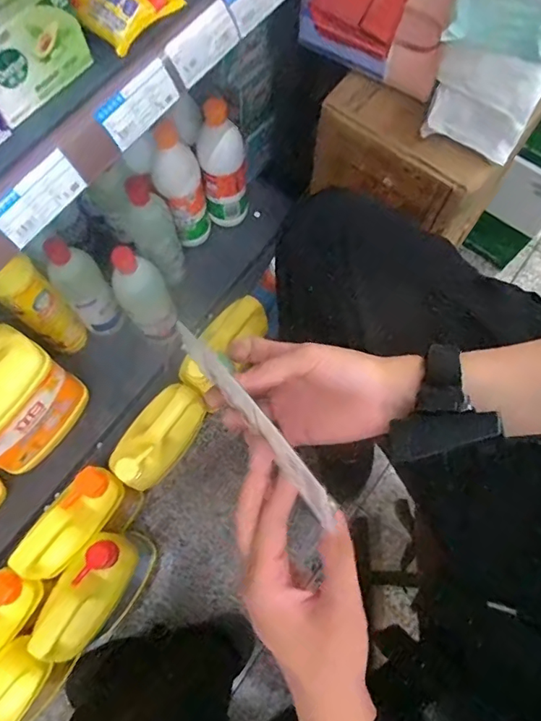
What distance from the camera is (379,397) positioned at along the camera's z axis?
36.3 cm

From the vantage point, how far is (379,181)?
659 mm

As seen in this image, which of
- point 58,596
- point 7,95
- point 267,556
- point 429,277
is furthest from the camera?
point 429,277

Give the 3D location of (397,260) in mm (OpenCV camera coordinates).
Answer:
(191, -150, 763)

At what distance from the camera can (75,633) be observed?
1.898 feet

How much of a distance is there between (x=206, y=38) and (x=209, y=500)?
2.086ft

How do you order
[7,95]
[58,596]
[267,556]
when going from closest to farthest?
1. [267,556]
2. [7,95]
3. [58,596]

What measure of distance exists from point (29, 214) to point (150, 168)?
0.318m

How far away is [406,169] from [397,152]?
0.023 metres

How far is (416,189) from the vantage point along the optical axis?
626 mm

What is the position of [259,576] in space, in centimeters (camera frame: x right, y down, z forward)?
(-0.7, 13.5, 31.4)

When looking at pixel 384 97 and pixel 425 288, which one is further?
pixel 425 288

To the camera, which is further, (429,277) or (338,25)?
(429,277)

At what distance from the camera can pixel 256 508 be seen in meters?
0.326

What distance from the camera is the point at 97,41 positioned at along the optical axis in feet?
1.359

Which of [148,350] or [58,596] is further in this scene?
[148,350]

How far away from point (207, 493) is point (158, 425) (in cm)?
23.0

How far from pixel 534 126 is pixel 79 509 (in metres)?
0.787

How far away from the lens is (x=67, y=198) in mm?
419

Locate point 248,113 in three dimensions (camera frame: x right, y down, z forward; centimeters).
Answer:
(-3.2, -36.3, 75.1)

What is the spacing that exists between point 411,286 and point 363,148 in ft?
0.768

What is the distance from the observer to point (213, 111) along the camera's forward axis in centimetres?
64.8

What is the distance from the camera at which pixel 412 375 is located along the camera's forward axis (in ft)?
1.198
